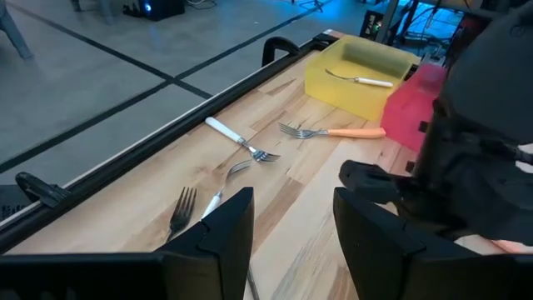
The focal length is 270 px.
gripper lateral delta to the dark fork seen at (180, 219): left 0.126 m
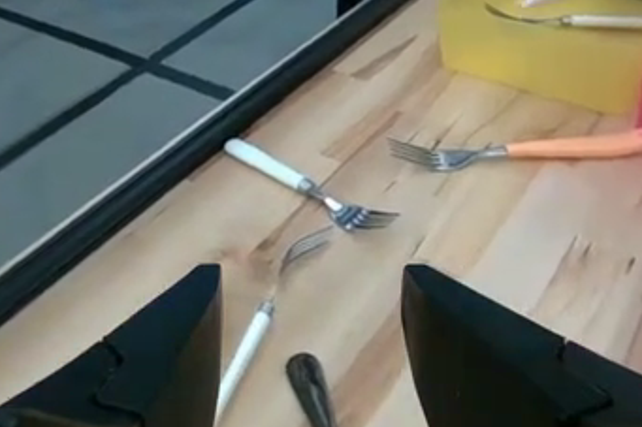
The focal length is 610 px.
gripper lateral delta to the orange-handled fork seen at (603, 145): right 0.255 m
